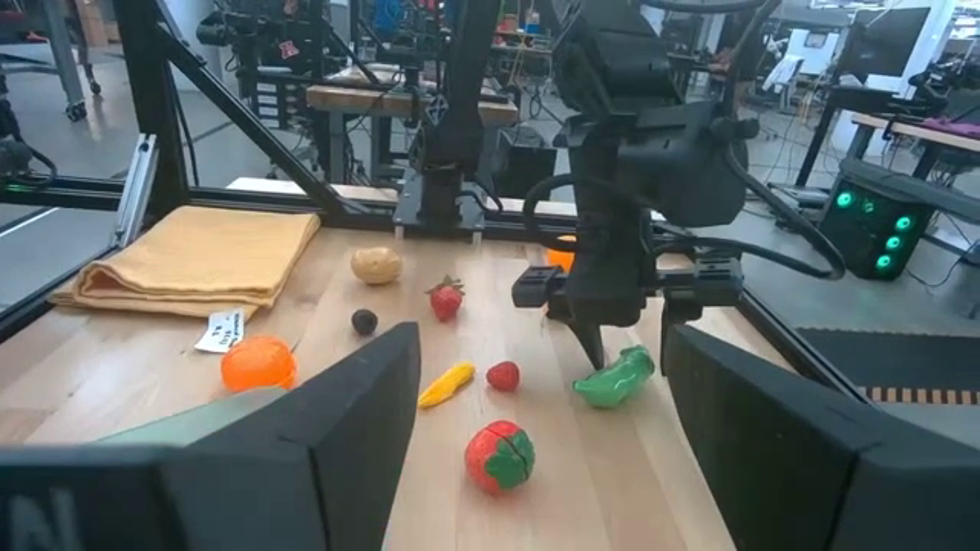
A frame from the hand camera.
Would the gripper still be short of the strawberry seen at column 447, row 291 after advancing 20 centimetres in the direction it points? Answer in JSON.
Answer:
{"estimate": true}
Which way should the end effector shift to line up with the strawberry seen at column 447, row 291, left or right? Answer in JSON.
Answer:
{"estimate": "left"}
